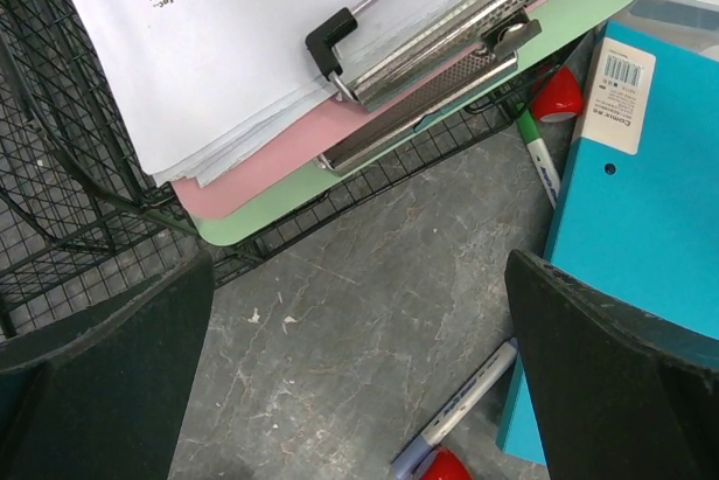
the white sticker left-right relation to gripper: Right
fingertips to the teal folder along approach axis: 0.125 meters
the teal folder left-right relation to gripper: Right
